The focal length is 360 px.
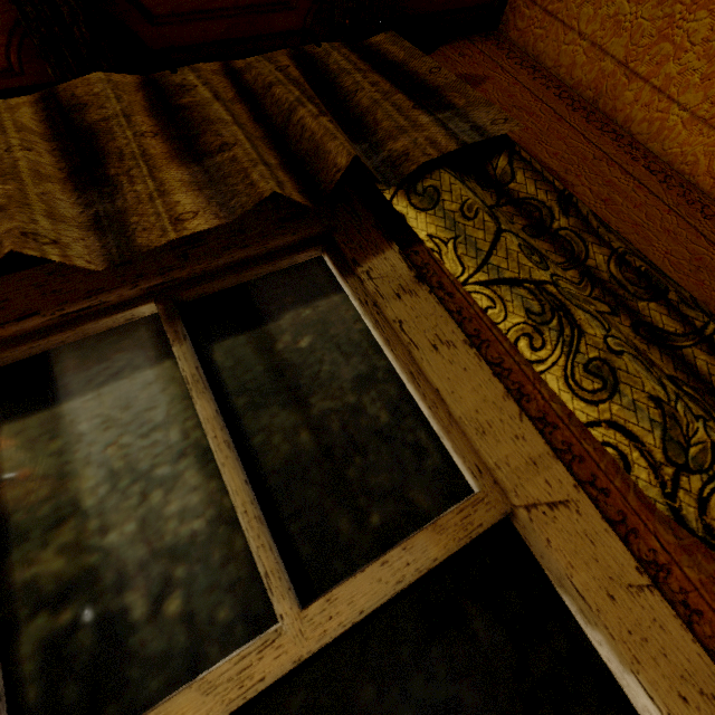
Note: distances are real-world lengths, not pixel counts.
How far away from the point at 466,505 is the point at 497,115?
841 mm

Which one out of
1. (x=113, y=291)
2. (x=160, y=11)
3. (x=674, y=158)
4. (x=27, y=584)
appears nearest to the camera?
(x=27, y=584)

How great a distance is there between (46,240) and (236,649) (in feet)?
2.25

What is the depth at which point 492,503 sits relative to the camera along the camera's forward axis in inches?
26.2

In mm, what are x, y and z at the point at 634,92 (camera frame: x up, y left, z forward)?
(884, -921, 1190)

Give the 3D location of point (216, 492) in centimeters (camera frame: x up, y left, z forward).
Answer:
(-25, 26, 66)

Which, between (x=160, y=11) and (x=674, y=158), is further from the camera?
(x=674, y=158)

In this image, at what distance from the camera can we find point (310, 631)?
1.81ft

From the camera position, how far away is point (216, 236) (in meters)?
0.83

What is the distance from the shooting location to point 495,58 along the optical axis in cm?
139

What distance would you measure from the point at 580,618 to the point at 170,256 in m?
1.06

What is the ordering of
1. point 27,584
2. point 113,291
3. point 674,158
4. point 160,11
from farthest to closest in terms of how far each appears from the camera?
point 674,158 → point 160,11 → point 113,291 → point 27,584

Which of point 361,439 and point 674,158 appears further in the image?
point 674,158

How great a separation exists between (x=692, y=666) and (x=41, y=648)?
0.98 m

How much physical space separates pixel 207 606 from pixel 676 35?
1858 mm

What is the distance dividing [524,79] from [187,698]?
1.94 metres

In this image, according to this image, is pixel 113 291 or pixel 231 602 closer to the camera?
pixel 231 602

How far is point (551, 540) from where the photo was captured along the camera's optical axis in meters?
0.62

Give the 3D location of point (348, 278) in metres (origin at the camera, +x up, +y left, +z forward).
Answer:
(0.19, 0.02, 0.86)

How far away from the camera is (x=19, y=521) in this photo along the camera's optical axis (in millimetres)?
608

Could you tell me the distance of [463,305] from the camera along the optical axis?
0.84 m

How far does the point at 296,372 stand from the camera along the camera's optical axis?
2.57 feet

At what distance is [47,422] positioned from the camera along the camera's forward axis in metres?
0.68
